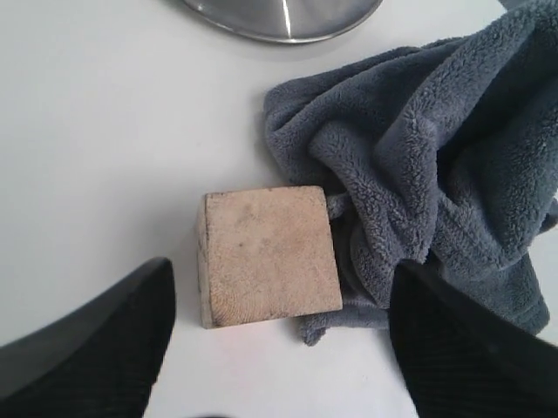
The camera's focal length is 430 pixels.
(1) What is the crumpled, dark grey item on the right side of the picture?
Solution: A cloth or towel
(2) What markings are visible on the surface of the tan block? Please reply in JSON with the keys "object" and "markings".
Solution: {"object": "tan block", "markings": "small dark specks"}
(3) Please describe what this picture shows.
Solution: A tan block rests on a white surface beside a crumpled dark grey cloth, with part of a shiny metallic object at the top and dark gripper fingers at the lower edges.
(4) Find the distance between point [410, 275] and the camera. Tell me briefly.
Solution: Somewhere near 10.6 cm.
